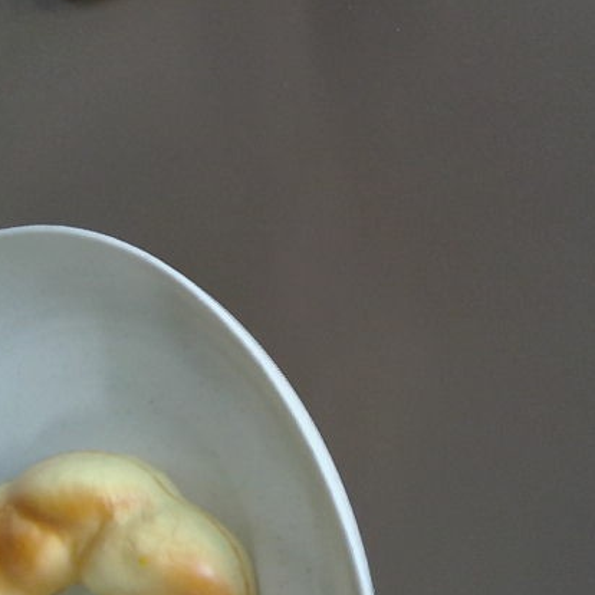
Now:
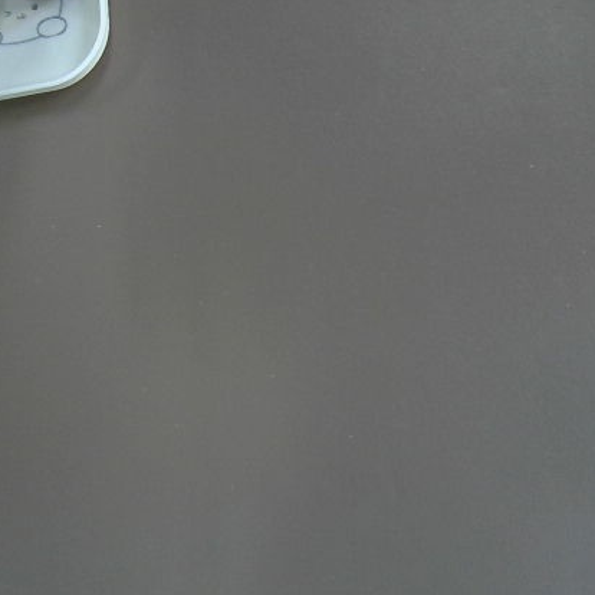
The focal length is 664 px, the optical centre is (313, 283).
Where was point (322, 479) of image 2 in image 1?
out of view
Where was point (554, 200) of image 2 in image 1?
out of view
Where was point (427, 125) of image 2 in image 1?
out of view
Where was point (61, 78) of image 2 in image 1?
out of view
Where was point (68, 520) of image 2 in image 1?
[540, 314]
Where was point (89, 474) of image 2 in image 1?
[563, 262]
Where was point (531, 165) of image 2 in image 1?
out of view
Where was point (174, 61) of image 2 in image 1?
out of view
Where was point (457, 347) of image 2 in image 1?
out of view
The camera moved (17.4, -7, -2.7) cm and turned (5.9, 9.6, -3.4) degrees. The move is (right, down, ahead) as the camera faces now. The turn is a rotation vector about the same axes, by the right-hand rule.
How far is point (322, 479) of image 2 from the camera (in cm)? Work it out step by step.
Same point in image 1: out of view, so can't triangulate
Estimated depth ≈ 31.6 cm
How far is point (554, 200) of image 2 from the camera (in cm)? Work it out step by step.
Same point in image 1: out of view, so can't triangulate
Estimated depth ≈ 31.1 cm
